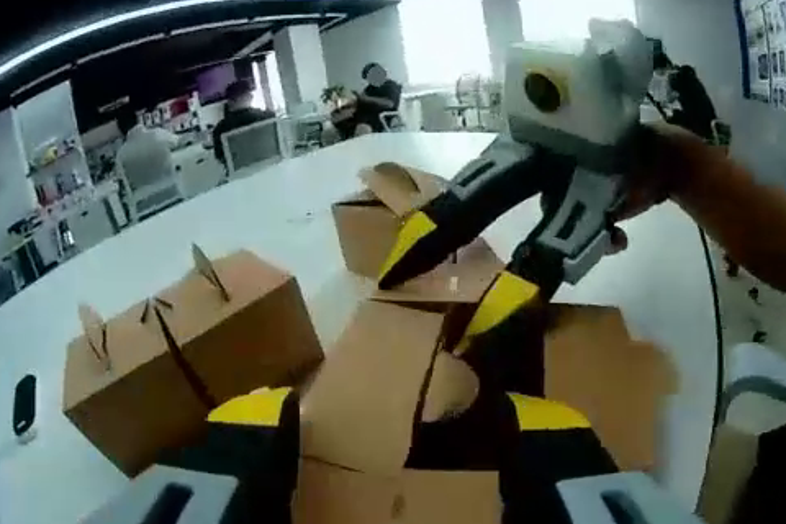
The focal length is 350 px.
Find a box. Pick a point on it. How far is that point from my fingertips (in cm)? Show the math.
Where the fingertips would meet: pixel (384, 372), depth ≈ 12.4 cm
Box: pixel (367, 218), depth ≈ 33.5 cm
Forward = object depth - fingertip depth = 33.5 - 12.4 = 21.1 cm
Right of the fingertips ≈ -2.0 cm
Down from the fingertips ≈ -7.1 cm
Distance = √(forward² + right² + down²) = √(21.1² + (-2.0)² + (-7.1)²) = 22.4 cm
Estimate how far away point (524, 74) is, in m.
0.16
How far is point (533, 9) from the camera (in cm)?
341.8
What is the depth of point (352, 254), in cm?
37.7
